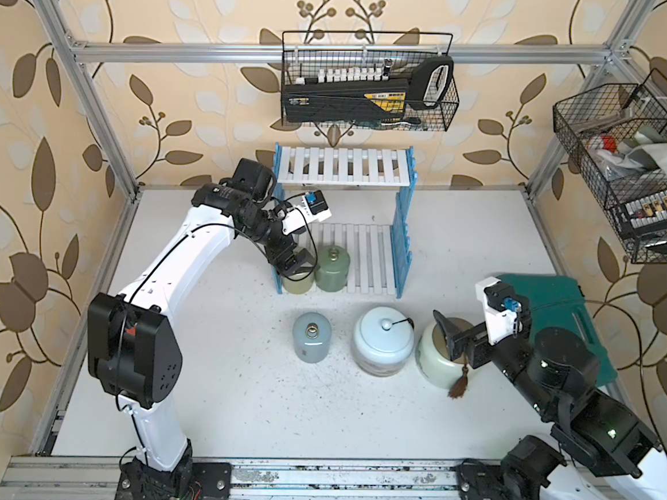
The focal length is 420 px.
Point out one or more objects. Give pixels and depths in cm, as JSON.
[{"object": "white painted porcelain jar", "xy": [382, 337], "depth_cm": 82.2}]
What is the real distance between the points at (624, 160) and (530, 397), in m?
0.49
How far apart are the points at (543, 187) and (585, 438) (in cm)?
89.3
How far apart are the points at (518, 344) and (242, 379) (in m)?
0.54
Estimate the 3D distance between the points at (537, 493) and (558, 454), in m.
0.07
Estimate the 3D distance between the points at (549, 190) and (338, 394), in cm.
84.5
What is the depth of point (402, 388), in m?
0.87
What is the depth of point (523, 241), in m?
1.11
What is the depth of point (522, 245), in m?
1.10
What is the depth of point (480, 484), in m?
0.75
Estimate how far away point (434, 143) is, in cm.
114.5
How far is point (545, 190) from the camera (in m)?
1.23
